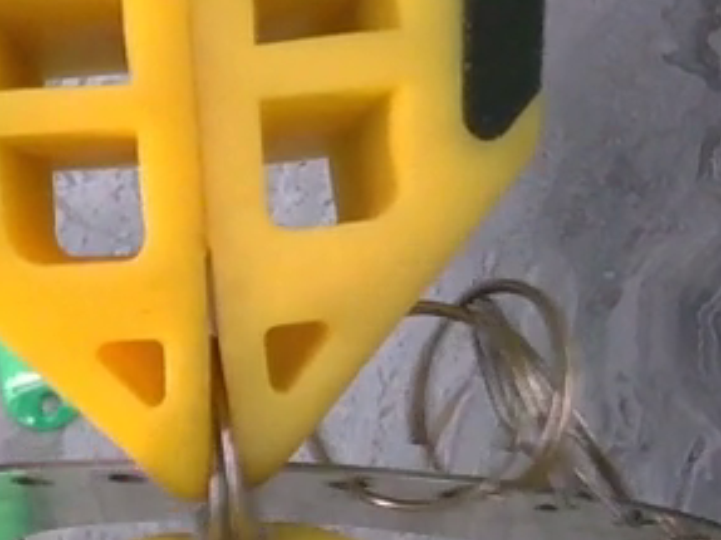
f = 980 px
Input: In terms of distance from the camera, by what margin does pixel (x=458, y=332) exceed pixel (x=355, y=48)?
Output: 7.3 inches
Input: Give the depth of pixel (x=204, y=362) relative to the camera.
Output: 3.0 inches
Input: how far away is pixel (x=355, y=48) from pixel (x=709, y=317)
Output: 8.3 inches
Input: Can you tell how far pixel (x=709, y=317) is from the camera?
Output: 10.3 inches
